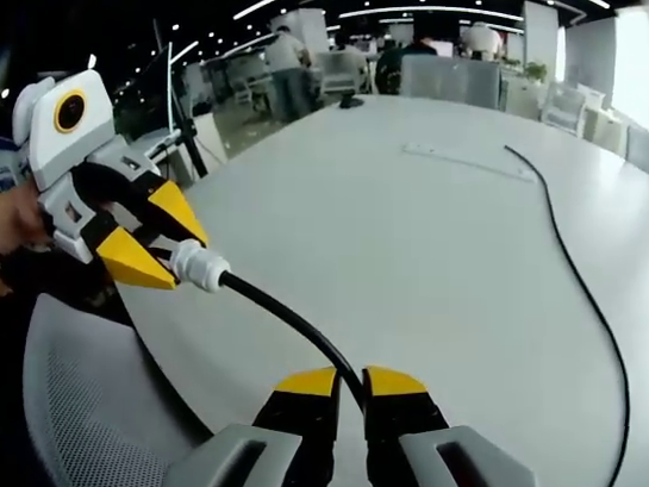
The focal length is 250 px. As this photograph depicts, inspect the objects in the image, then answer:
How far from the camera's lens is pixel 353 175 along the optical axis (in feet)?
1.485

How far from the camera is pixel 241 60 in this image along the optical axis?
4.007 m

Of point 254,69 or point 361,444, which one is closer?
point 361,444

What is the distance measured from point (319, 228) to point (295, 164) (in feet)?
0.780

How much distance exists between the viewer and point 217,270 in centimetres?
10.9

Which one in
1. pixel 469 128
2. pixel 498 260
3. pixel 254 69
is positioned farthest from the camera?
pixel 254 69

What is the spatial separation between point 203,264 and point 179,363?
0.209m

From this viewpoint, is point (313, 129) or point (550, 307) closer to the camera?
point (550, 307)

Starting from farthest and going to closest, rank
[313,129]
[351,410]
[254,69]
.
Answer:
[254,69]
[313,129]
[351,410]

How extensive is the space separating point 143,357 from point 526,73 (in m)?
4.251

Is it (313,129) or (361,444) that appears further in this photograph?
(313,129)

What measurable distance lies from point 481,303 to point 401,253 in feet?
0.371

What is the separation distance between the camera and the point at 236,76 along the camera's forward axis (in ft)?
13.755

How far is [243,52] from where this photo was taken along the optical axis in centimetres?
401.1

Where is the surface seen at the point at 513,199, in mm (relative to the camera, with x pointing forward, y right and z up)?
(329, 313, 75)

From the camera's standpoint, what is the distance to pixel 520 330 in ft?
0.606

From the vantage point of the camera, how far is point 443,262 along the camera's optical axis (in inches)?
10.67

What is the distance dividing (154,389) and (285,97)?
364.9 centimetres

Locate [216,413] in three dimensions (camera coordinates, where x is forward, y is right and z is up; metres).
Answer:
(0.186, -0.108, -0.163)

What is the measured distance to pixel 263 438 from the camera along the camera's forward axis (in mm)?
49

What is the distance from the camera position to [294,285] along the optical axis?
0.950ft

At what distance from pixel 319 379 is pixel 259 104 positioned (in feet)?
15.319

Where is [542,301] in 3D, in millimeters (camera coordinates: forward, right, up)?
(197, 240, -65)
